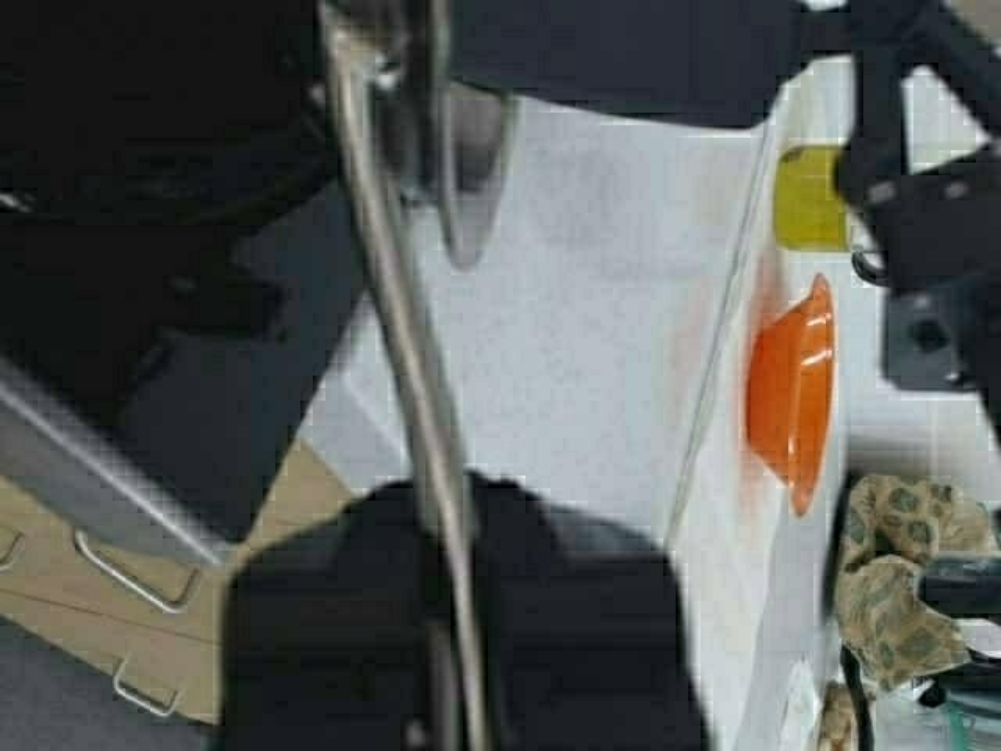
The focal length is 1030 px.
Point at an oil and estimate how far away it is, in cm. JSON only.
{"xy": [809, 197], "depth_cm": 83.3}
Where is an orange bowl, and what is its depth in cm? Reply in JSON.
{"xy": [790, 393], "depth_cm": 75.3}
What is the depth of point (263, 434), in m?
0.283
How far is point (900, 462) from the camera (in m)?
1.436
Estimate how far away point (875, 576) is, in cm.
131.5
